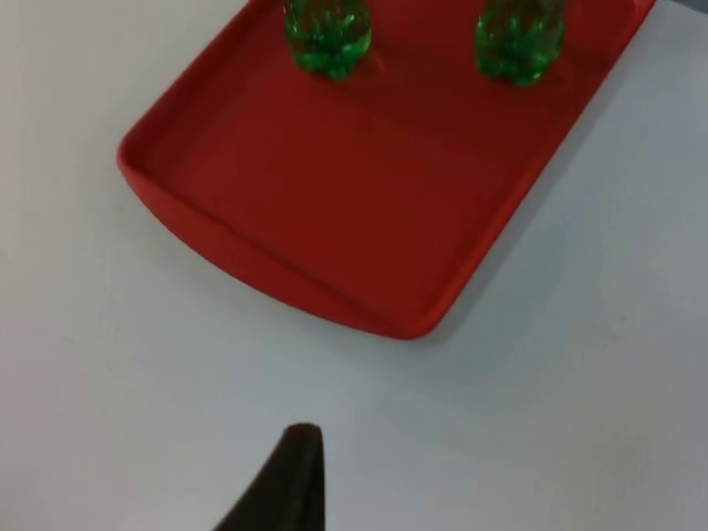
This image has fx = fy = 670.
In camera coordinates, the surface at (352, 259) has a depth of 0.437 m.
In camera coordinates, the surface at (285, 303) has a depth of 0.430 m.
In camera coordinates, the surface at (19, 295) has a depth of 0.446 m.
